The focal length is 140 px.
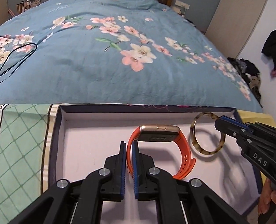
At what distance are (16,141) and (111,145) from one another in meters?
0.129

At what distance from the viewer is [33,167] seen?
0.367 ft

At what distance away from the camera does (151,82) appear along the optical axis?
0.354 meters

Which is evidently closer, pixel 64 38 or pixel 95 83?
pixel 95 83

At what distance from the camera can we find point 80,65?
303 mm

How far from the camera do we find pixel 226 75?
58.4 centimetres

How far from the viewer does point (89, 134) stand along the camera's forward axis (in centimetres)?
15.6

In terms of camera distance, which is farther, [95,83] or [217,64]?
[217,64]

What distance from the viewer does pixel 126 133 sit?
0.169m

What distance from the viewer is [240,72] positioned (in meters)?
1.181

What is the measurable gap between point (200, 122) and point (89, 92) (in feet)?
0.794

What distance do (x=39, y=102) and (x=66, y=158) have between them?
188 mm

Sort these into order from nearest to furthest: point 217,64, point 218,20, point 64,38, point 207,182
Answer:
point 207,182 → point 64,38 → point 217,64 → point 218,20

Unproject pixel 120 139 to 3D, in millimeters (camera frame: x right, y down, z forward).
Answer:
(-22, 33, 163)

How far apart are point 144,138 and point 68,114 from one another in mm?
90

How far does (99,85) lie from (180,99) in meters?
0.223

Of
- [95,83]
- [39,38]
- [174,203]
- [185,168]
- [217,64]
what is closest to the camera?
[174,203]

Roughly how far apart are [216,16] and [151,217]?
271.8cm

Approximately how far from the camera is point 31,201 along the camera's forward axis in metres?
0.088

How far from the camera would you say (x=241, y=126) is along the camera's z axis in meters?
0.147

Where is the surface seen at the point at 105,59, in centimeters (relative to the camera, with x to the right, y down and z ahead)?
(-8.3, -13.6, 32.9)

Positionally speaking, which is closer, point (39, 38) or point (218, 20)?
point (39, 38)

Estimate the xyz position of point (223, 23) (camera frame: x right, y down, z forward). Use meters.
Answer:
(1.433, -1.425, 1.537)
